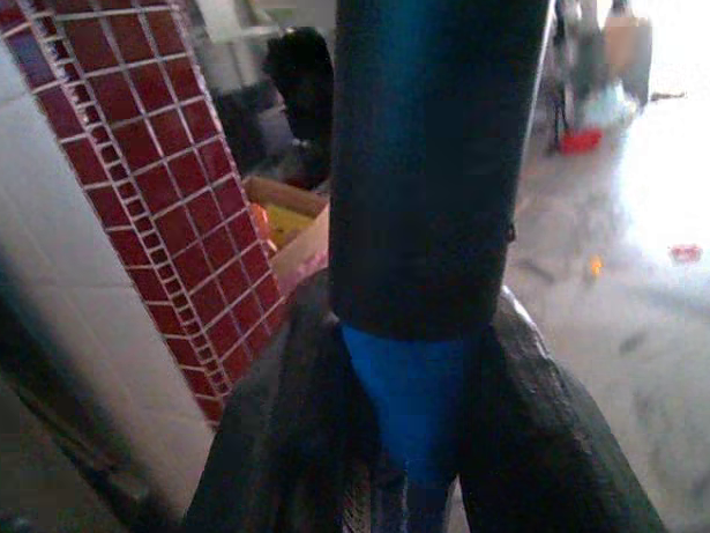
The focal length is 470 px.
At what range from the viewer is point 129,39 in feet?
1.565

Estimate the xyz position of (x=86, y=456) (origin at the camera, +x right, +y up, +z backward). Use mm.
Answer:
(-541, -380, -943)

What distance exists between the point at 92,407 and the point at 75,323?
0.827 ft

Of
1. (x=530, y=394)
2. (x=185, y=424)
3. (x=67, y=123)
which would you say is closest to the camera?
(x=530, y=394)

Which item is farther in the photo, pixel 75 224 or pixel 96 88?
pixel 75 224

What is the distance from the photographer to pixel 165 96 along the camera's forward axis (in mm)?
519

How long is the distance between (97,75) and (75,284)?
0.978 feet

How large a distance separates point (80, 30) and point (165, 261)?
0.235m

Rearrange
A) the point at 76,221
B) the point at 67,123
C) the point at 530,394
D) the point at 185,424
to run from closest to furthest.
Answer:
the point at 530,394, the point at 67,123, the point at 76,221, the point at 185,424

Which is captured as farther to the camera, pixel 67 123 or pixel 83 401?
pixel 83 401

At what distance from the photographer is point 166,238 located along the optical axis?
52.1cm

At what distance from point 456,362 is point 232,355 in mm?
585

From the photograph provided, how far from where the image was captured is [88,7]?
441 mm

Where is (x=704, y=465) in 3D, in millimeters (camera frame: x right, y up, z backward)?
(696, -395, -950)

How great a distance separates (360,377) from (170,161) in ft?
1.705

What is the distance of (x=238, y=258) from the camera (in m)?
0.629

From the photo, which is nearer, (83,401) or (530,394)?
(530,394)

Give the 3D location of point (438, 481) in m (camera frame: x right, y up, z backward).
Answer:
(0.014, -0.035, -0.078)

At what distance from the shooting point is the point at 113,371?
71.1cm

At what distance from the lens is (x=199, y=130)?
0.565m

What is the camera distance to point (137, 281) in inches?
21.04

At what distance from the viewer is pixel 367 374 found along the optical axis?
6.6 cm

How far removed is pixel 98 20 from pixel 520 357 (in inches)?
20.92
